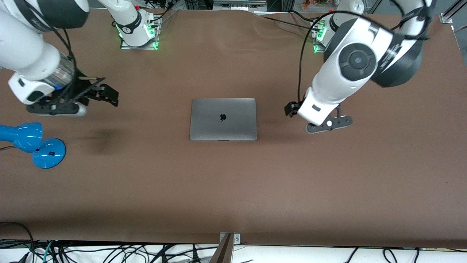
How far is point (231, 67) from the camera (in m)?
1.212
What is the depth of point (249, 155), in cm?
106.9
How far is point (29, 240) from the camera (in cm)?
96.4
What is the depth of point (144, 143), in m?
1.090
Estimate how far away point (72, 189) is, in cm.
102.3
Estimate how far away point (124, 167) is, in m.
1.052
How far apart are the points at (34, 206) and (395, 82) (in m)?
1.343
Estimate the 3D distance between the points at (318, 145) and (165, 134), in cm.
70.2
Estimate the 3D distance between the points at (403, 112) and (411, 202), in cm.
41.7
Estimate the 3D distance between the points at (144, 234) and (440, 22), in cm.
185.1
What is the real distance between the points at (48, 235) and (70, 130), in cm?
44.6
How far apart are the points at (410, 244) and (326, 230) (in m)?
0.335
